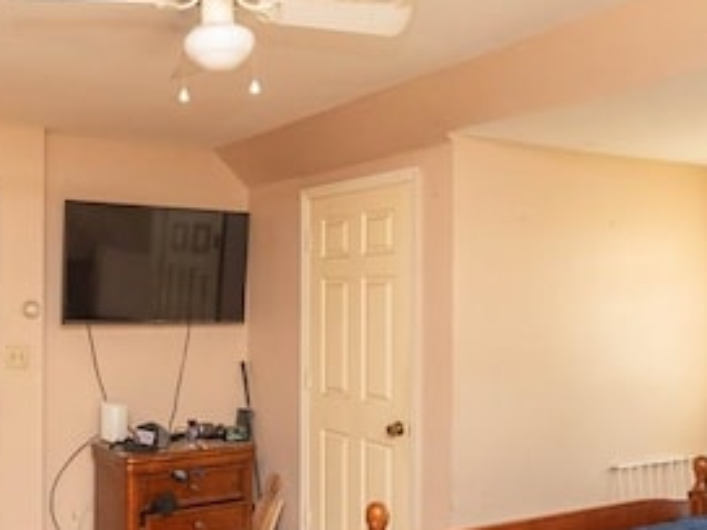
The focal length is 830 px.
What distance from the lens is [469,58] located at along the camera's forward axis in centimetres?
315

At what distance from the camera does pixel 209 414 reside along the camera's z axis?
15.4 ft

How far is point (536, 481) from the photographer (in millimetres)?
3796

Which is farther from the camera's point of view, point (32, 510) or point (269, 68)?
point (32, 510)

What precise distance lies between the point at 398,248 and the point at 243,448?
1.35 meters

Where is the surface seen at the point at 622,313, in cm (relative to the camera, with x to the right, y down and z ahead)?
(127, 25, 420)

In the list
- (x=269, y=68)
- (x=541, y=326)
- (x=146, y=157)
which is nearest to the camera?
(x=269, y=68)

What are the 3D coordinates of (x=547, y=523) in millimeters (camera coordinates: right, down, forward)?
(582, 791, 2537)

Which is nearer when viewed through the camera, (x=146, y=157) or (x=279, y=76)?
(x=279, y=76)

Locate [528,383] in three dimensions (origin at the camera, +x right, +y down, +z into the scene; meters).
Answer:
(0.76, 0.54, 3.78)

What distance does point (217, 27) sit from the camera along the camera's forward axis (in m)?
2.01

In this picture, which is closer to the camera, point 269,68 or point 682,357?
point 269,68

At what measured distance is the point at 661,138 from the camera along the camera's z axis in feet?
12.5

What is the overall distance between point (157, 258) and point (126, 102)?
0.99 metres

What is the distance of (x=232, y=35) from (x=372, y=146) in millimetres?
1964

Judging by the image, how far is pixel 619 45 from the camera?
282cm

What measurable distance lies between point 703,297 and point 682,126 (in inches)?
52.5

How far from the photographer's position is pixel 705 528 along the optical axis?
261cm

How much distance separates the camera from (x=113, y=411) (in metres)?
4.16

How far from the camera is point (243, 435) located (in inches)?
177

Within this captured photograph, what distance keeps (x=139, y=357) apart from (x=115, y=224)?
0.74 meters

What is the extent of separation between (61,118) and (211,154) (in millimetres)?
1033

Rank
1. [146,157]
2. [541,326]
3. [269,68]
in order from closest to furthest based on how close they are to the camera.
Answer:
[269,68]
[541,326]
[146,157]
